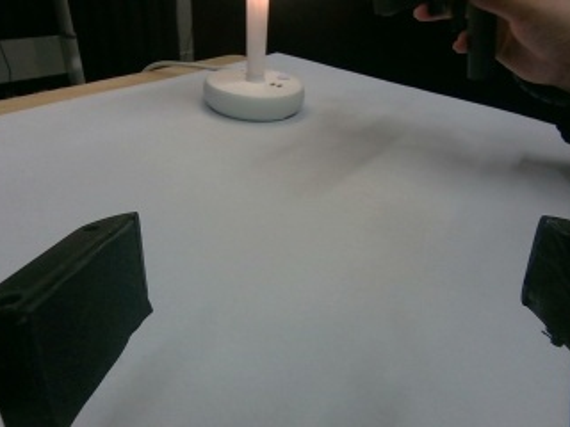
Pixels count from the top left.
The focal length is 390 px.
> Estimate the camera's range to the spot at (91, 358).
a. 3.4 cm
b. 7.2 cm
b
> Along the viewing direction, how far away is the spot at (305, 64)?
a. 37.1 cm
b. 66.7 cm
b
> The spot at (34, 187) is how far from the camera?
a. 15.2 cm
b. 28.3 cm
b
